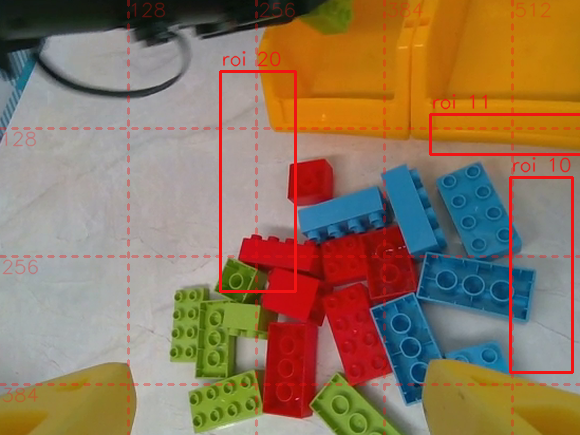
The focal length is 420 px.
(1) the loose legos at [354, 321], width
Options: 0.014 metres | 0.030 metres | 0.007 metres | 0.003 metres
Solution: 0.030 metres
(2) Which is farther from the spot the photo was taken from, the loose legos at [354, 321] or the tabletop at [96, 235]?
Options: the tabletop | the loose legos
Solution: the tabletop
